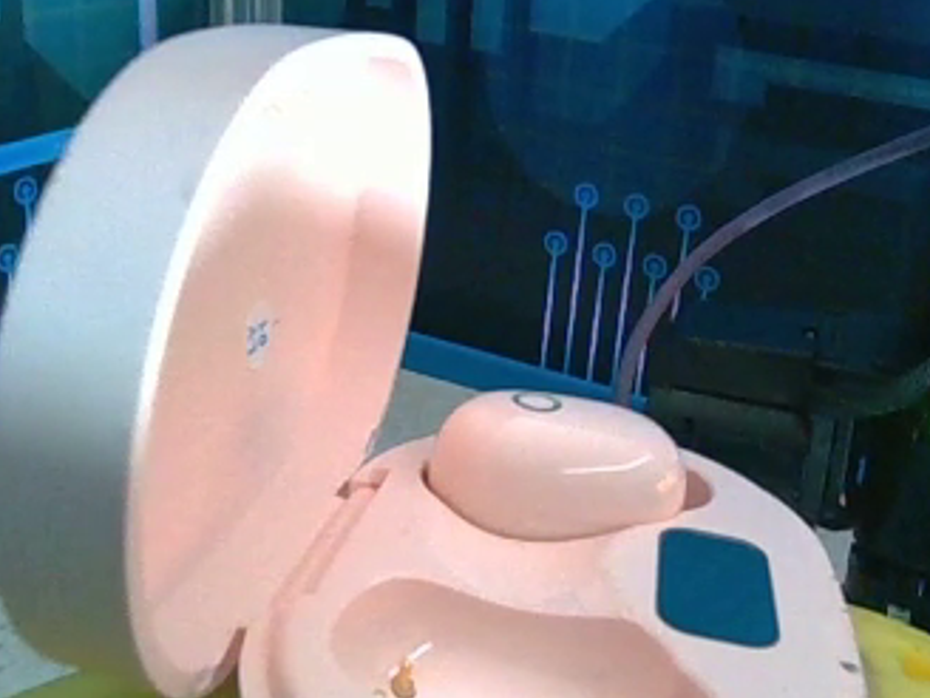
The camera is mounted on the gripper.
<question>Compared with the spot now at the image centre, does the lid at (x=140, y=517) slip out of the picture later or earlier when the camera turns left?</question>
<answer>Later.</answer>
<question>After rotating the image a quarter turn to the right, would the lid at (x=140, y=517) sit below or above the pink earbud at (x=531, y=463)?</question>
<answer>Above.</answer>
